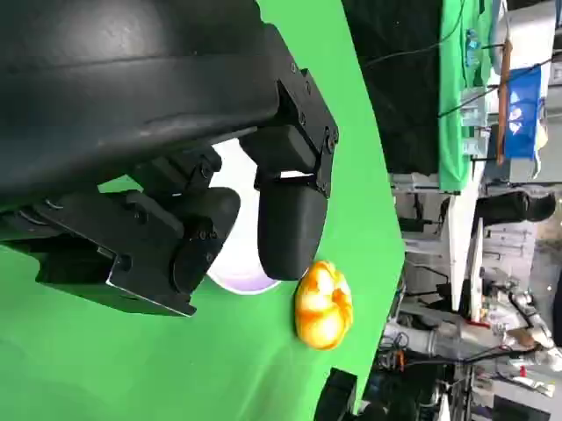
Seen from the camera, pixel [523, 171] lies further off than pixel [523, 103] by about 25.8 centimetres.
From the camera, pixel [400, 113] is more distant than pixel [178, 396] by 67.1 centimetres.
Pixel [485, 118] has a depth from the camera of 88.5 centimetres.
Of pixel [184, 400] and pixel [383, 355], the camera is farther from pixel [383, 355].
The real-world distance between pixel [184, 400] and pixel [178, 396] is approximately 0.8 centimetres.
